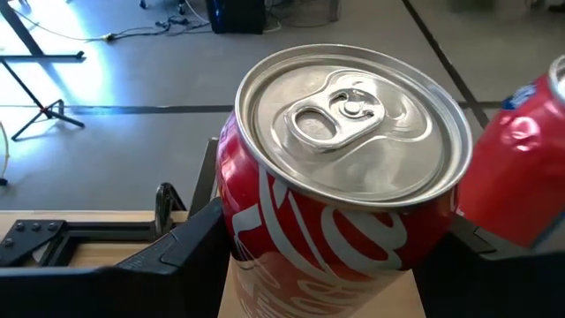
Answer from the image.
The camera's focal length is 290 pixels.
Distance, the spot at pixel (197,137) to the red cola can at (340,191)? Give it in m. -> 1.784
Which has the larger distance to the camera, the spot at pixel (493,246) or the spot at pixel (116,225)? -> spot at pixel (116,225)
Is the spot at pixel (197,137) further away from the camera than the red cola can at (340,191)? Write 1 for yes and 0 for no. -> 1
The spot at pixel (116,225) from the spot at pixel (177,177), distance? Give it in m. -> 1.266
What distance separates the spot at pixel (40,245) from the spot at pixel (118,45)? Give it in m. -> 2.758
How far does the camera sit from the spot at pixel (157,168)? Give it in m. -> 1.607
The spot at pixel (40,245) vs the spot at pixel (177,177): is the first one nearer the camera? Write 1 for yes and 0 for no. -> 1
